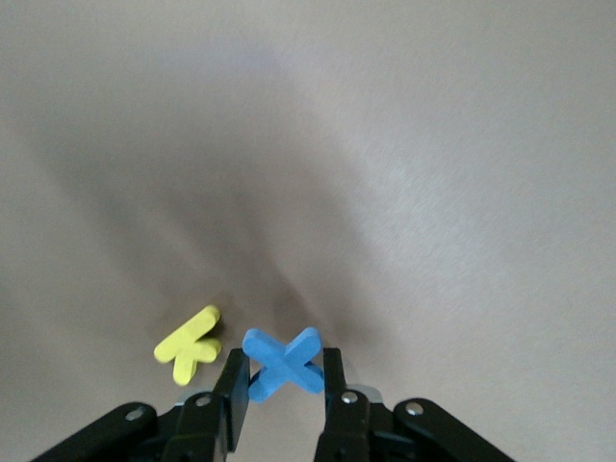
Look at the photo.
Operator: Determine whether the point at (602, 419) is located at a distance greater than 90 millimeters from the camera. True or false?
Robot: True.
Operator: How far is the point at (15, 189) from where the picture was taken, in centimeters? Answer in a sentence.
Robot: Along the camera's viewing axis, the point at (15, 189) is 16.2 centimeters out.
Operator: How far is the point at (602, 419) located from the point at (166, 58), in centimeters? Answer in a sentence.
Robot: The 3D distance between the point at (602, 419) and the point at (166, 58) comes to 24.6 centimeters.
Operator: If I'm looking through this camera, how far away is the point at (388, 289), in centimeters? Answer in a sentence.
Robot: From the lens, the point at (388, 289) is about 16.2 centimeters away.
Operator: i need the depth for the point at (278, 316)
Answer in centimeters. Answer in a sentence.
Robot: Along the camera's viewing axis, the point at (278, 316) is 16.5 centimeters out.
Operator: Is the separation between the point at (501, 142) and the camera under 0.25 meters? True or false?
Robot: True.
